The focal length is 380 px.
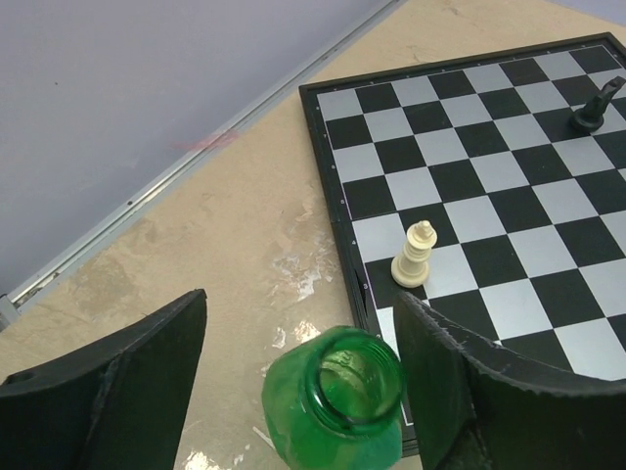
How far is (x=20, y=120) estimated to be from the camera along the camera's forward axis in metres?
0.271

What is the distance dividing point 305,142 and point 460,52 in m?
0.204

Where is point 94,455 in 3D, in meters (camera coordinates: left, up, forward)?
(0.044, -0.043, 0.074)

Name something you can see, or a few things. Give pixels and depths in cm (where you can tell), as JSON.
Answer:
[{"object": "translucent green bottle", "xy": [338, 411]}, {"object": "chessboard", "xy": [469, 186], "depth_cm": 29.4}]

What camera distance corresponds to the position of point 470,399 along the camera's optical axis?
76 mm

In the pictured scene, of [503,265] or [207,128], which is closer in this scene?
[503,265]

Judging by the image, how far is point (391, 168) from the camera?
1.009ft

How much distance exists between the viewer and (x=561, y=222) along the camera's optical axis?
27.4 centimetres

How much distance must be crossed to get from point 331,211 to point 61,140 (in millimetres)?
222

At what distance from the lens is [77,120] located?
0.991 ft

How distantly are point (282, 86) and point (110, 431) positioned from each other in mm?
401

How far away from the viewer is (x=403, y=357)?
132 mm

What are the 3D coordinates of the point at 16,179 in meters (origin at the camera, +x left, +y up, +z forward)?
(0.234, 0.045, 0.291)

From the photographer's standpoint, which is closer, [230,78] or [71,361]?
[71,361]

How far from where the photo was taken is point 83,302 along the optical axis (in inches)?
11.46

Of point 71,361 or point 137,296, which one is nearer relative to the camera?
point 71,361

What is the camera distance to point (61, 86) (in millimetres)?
279

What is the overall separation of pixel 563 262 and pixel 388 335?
0.435ft
